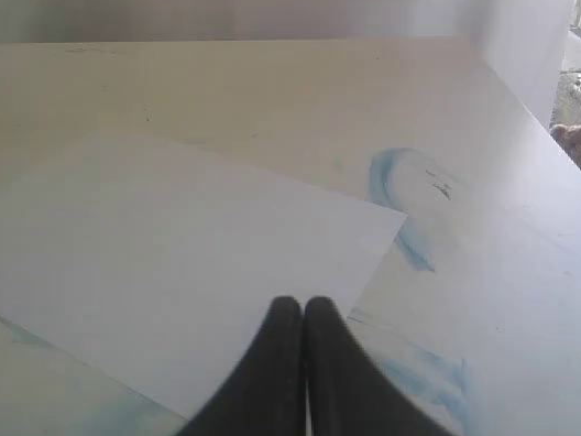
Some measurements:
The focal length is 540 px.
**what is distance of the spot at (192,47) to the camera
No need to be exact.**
I'd estimate 68 cm.

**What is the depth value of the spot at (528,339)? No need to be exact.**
The camera is 32 cm from the spot at (528,339).

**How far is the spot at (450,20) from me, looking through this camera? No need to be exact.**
That's 76 cm.

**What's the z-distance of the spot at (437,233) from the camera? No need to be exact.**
It's about 39 cm away.

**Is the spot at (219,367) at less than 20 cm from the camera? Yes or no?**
No

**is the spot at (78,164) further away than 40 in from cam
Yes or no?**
No

